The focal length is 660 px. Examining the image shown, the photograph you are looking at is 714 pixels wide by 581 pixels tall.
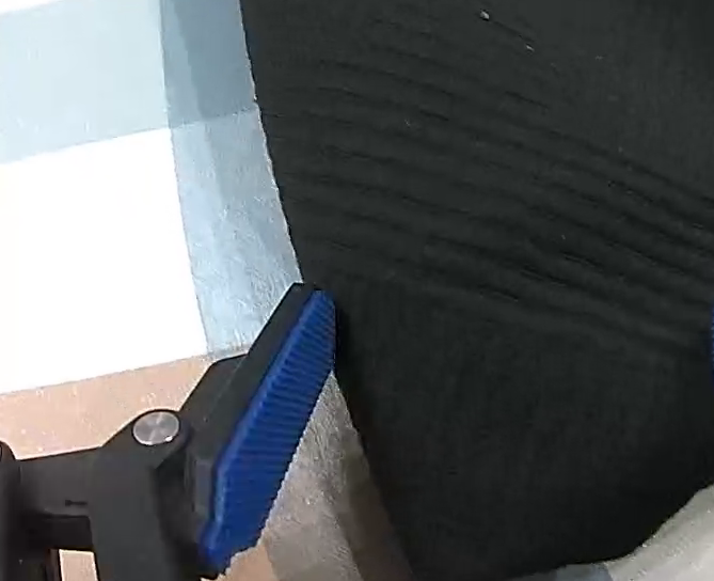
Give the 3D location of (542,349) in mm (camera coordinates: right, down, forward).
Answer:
(37, 13, 130)

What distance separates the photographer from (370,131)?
0.473 feet

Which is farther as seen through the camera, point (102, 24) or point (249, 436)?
point (102, 24)

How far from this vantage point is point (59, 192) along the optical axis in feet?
0.57

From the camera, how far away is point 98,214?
17.3 centimetres

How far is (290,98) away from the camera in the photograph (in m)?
0.15

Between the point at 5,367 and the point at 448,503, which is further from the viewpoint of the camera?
the point at 5,367

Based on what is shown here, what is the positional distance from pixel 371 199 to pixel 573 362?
5.4cm

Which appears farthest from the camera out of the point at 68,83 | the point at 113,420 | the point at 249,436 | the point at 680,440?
the point at 68,83

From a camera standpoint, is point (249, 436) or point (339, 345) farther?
point (339, 345)

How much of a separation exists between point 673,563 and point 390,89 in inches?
5.23

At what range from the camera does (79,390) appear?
15.3cm

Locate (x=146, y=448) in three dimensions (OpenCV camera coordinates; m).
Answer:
(-0.028, 0.021, 0.082)

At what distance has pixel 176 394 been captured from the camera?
0.15m

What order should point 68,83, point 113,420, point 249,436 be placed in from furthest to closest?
point 68,83, point 113,420, point 249,436

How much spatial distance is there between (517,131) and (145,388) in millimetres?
107

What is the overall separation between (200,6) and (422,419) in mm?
156

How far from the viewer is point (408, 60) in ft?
0.49

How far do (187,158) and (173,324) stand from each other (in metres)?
0.05

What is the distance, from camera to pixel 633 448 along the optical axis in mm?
125

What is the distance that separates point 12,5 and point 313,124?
5.76 inches

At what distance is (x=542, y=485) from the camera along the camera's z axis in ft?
0.41

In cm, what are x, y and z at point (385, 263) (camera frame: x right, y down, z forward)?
(0.6, -0.6, 13.5)
